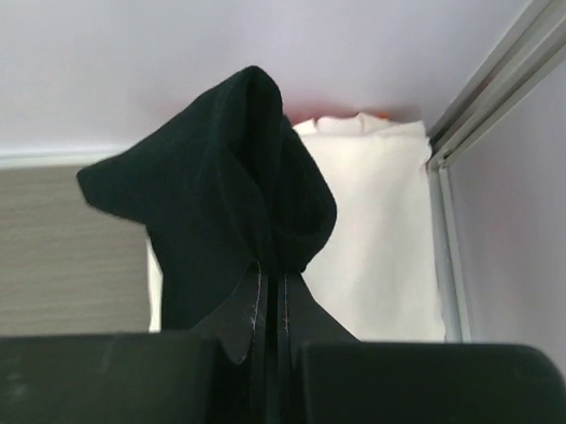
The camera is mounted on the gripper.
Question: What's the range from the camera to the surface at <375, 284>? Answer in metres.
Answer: Somewhere near 0.333 metres.

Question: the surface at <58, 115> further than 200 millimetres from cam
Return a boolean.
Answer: true

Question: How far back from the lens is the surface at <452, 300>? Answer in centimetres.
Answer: The depth is 41.2 centimetres.

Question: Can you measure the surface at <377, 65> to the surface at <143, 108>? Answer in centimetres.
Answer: Close to 19.5 centimetres.

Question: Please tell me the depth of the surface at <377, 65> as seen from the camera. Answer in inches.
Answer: Around 12.6 inches.

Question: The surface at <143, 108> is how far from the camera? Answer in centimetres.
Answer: About 36.0 centimetres.

